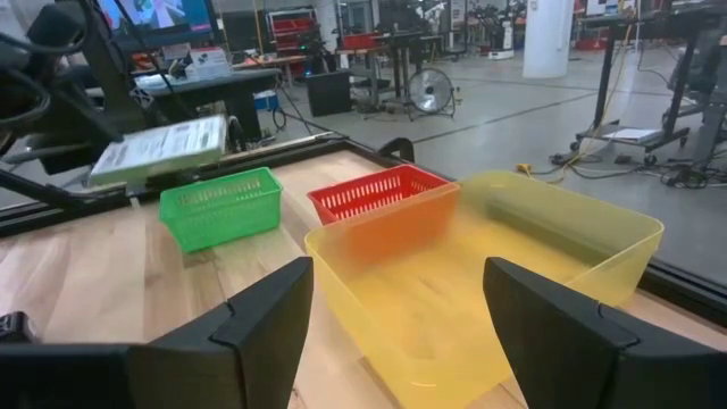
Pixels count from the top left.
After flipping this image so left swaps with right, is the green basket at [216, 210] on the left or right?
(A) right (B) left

A

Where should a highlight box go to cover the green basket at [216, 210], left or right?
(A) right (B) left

B

